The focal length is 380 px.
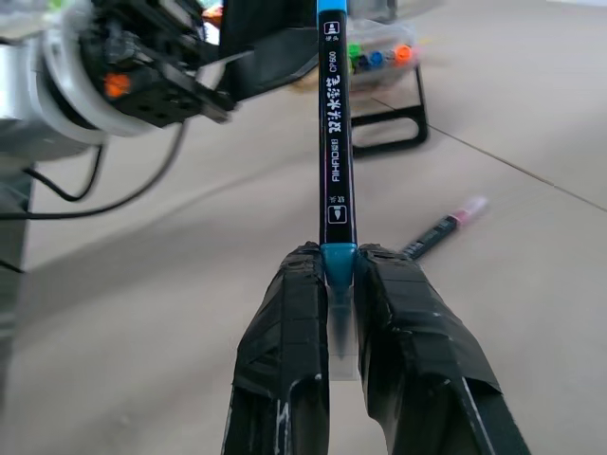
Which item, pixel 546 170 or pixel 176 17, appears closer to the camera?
pixel 176 17

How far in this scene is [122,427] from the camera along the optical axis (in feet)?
0.62

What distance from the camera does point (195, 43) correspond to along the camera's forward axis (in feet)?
0.62

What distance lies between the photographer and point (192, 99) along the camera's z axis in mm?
178

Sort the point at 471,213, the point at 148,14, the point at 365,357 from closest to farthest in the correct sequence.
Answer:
the point at 365,357 < the point at 148,14 < the point at 471,213

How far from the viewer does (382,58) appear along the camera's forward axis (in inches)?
11.35

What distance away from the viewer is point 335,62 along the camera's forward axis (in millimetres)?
114

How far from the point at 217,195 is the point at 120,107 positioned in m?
0.15

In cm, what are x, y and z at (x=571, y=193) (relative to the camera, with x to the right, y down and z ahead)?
(18.2, -2.3, 24.6)

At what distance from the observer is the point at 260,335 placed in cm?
6.4

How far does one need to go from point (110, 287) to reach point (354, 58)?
0.25 metres

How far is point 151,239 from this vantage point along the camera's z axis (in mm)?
296

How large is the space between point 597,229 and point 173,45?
259 millimetres

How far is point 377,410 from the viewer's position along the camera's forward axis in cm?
6.9

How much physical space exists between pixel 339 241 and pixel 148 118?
0.13 metres

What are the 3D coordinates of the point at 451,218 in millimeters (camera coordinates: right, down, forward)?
(99, -6, 241)

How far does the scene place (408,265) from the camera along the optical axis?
0.261 ft

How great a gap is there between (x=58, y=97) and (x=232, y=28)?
0.317ft

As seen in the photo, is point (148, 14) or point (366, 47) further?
point (366, 47)

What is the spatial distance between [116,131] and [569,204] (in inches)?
10.84

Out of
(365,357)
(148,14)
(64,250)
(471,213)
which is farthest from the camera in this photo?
(64,250)

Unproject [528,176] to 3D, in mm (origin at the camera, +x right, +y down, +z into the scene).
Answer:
(165, -37, 265)

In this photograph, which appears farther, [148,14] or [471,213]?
[471,213]
